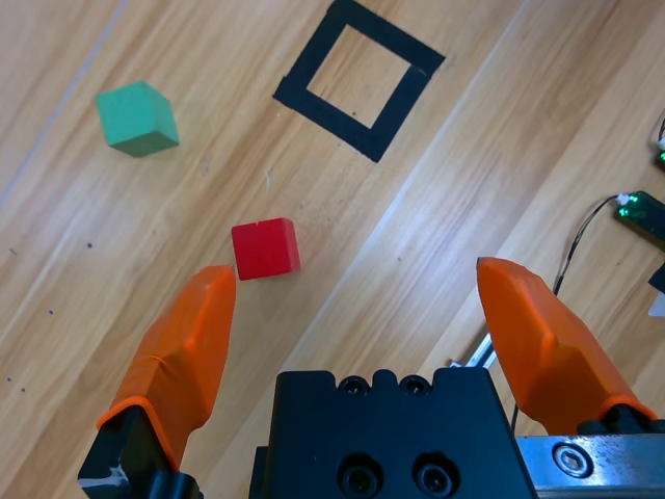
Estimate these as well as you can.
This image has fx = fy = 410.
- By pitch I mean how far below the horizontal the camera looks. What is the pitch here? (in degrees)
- About 86°.
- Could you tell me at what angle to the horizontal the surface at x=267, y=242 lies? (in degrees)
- About 5°.
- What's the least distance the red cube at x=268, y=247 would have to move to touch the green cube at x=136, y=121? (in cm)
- About 9.2 cm.
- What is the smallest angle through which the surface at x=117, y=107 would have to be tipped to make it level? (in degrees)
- About 1°.
